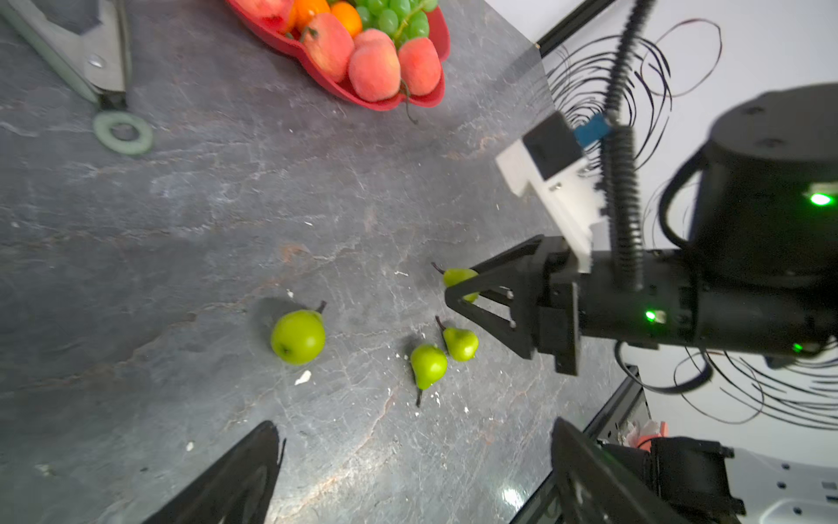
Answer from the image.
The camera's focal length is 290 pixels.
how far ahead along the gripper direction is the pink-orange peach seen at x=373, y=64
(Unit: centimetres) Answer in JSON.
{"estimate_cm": 20.2}
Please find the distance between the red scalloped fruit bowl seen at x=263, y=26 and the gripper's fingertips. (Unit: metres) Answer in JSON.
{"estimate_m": 0.226}
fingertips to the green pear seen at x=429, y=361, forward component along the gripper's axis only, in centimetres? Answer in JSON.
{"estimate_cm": 12.1}
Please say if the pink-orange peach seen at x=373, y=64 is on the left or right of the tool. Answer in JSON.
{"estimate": "left"}
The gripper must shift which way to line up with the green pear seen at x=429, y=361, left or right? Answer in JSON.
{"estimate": "right"}
